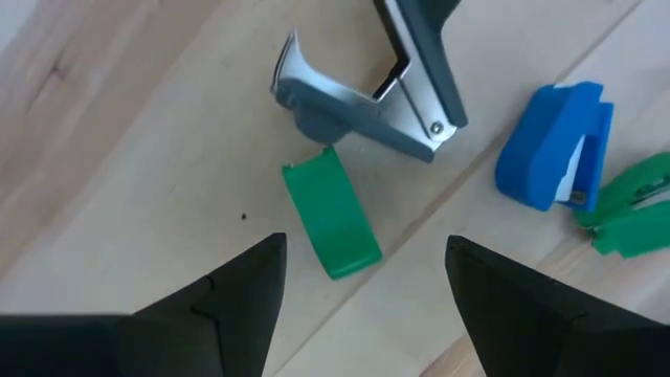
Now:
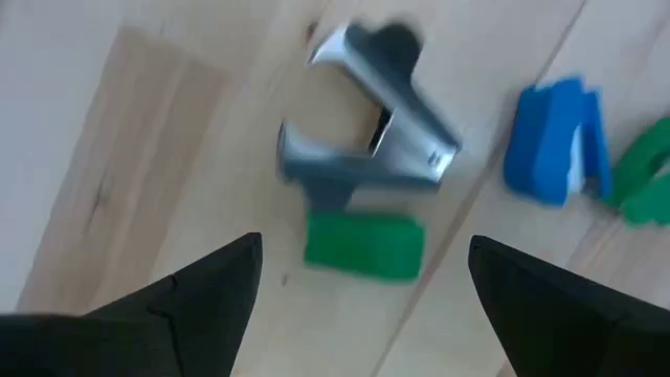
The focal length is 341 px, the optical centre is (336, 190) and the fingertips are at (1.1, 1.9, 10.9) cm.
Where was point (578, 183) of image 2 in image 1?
[565, 194]
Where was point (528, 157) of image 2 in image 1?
[527, 153]
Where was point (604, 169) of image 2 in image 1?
[595, 185]
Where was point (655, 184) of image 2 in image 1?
[635, 215]
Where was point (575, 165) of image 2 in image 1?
[569, 174]
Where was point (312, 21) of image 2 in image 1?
out of view
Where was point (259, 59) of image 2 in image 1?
out of view
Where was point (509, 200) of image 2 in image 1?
[492, 196]
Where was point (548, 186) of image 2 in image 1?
[536, 189]
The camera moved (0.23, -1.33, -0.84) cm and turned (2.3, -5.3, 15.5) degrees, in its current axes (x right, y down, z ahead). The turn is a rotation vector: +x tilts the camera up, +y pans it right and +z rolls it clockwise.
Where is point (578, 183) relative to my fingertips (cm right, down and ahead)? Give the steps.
Match in image 1: (565, 194)
Lens distortion: small
Without the rotation = (565, 194) rotated by (-2.3, 5.3, -15.5) degrees = (607, 138)
Parallax in y = 138 - 183 = -45 px
Pixels from centre = 138 - 190 = -52 px
Depth = (focal length * move down - pixels from centre * move ahead) / parallax = (341 * (-1.33) - (-52) * (-0.84)) / (-45) = (-453.53 - 43.68) / (-45) = -497.21 / (-45) = 11.0 cm
Right of the camera = (x - centre x) * depth / focal length = (578 - 336) * 11.0 / 341 = 7.8 cm
Down from the camera = (y - centre y) * depth / focal length = (183 - 190) * 11.0 / 341 = -0.2 cm
Offset = (right, down, depth) - fingertips = (7.8, -0.2, 11.0) - (1.1, 1.9, 10.9) = (6.7, -2.1, 0.1) cm
Would closing now pinch that exact spot? no
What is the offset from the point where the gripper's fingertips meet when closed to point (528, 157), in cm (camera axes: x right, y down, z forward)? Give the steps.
Match in image 1: (527, 153)
Lens distortion: small
Without the rotation = (527, 153) rotated by (-2.3, 5.3, -15.5) degrees = (553, 108)
Parallax in y = 108 - 157 = -49 px
Pixels from centre = 108 - 190 = -82 px
Depth = (focal length * move down - pixels from centre * move ahead) / parallax = (341 * (-1.33) - (-82) * (-0.84)) / (-49) = (-453.53 - 68.88) / (-49) = -522.41 / (-49) = 10.7 cm
Right of the camera = (x - centre x) * depth / focal length = (528 - 336) * 10.7 / 341 = 6.0 cm
Down from the camera = (y - centre y) * depth / focal length = (157 - 190) * 10.7 / 341 = -1.0 cm
Offset = (right, down, depth) - fingertips = (6.0, -1.0, 10.7) - (1.1, 1.9, 10.9) = (4.9, -2.9, -0.2) cm
Would closing now pinch that exact spot? no
